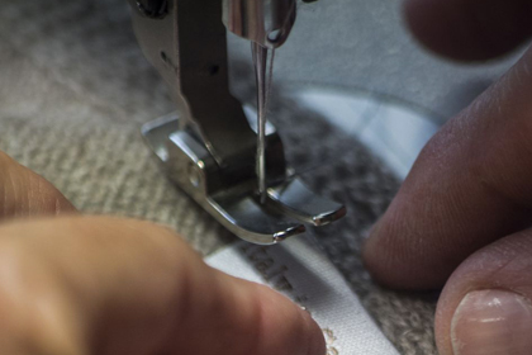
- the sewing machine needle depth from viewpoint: 0.202 m
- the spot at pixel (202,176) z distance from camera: 0.214 m
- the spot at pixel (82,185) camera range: 0.227 m
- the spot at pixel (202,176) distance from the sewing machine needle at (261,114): 0.017 m
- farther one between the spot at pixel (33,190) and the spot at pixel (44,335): The spot at pixel (33,190)
